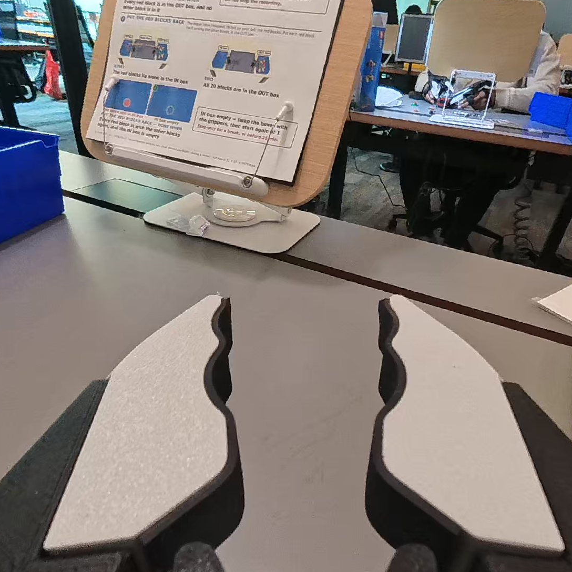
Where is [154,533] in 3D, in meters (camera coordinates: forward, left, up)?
(0.061, 0.019, -0.037)

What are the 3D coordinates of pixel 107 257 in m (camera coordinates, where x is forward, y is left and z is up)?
(0.521, 0.211, 0.030)

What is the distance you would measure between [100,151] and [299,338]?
360 millimetres

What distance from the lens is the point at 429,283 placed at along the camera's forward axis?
0.51m

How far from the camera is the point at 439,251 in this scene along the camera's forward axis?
59.2 centimetres

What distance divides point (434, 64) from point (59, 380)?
5.512ft

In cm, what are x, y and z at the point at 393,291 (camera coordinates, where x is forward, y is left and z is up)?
(48.8, -12.6, -0.9)

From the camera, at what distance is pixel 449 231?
6.981 ft

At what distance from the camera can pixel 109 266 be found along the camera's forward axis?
50.1 centimetres

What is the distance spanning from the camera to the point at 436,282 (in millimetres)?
512

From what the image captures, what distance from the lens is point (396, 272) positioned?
0.53 meters

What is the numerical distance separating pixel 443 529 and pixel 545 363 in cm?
39.3

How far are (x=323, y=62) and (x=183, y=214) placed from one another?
0.29 metres

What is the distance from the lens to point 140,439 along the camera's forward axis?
7.7cm

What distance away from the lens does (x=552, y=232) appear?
1797mm

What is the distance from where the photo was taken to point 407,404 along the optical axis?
0.08m
